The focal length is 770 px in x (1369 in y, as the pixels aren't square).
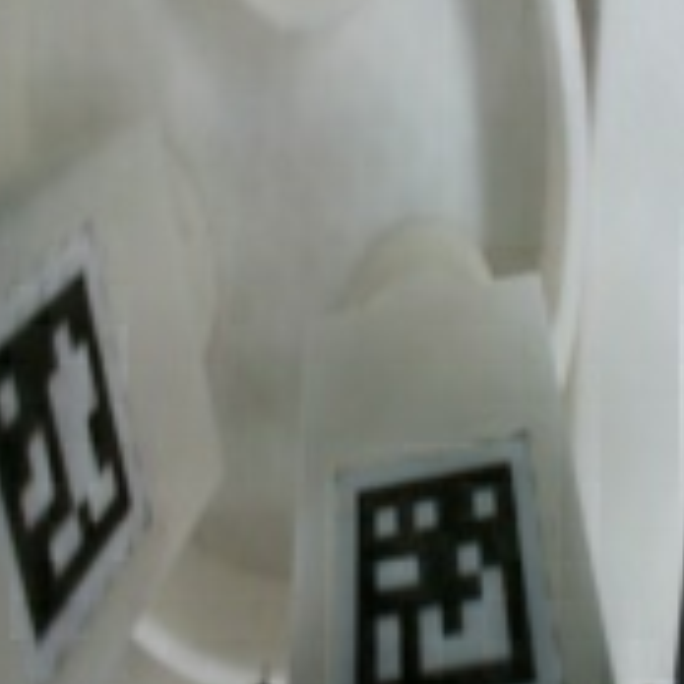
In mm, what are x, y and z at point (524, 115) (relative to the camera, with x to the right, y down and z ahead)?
(31, -22, 132)

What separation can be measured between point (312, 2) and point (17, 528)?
5.9 centimetres

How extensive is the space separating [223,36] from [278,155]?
0.049 ft

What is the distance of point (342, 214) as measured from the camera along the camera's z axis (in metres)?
0.145

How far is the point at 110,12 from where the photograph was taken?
0.143m

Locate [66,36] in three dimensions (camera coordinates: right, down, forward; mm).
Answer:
(-48, -30, 143)

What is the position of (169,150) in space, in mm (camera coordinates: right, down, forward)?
(-31, -20, 146)

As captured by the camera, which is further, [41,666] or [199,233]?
[199,233]

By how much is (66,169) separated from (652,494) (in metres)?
0.096

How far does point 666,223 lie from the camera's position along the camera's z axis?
0.119m

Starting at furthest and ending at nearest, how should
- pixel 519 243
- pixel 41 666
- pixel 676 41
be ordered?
pixel 519 243
pixel 676 41
pixel 41 666

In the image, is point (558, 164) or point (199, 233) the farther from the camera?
point (199, 233)

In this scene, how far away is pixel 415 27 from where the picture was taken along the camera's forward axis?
0.450 ft

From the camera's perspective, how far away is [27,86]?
142mm

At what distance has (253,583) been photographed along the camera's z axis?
0.499ft

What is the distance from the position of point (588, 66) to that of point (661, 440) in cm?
3.7

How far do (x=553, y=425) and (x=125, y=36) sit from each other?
0.306ft

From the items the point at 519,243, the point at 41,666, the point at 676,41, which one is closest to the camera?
the point at 41,666

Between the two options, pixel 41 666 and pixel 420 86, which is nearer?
pixel 41 666

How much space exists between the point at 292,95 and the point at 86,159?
0.041 metres

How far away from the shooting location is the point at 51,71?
143 mm

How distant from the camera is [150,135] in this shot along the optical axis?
124mm

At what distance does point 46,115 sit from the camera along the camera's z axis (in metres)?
0.144
